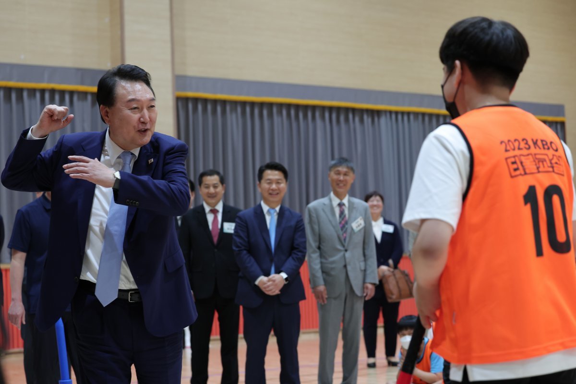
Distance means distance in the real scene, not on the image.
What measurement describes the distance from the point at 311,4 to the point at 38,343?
722cm

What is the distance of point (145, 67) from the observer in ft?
29.0

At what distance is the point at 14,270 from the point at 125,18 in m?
4.70

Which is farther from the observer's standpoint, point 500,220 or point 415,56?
point 415,56

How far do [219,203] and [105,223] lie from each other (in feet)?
12.5

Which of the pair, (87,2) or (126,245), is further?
(87,2)

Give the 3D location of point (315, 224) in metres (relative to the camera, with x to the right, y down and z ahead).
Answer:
(0.25, 0.30, 6.12)

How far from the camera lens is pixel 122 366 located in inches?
101

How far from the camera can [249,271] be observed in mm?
5410

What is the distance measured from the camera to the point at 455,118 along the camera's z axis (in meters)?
1.96

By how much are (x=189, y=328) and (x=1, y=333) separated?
554 centimetres

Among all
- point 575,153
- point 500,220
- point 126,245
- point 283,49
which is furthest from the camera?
point 575,153

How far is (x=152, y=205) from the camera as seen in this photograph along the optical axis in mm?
2408

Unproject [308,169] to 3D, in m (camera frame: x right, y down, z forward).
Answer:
(0.32, -0.34, 10.30)

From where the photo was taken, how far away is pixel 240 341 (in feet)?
31.5

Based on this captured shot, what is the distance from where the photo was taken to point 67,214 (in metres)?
2.59

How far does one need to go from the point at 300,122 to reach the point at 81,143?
7.74 m

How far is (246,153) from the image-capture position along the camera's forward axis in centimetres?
989

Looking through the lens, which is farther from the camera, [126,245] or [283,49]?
[283,49]

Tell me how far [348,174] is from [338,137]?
430 cm

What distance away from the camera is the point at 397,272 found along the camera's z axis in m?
7.51

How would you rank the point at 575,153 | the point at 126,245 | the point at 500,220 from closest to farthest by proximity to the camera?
the point at 500,220 < the point at 126,245 < the point at 575,153

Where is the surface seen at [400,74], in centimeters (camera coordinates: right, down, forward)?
(185, -193, 1115)
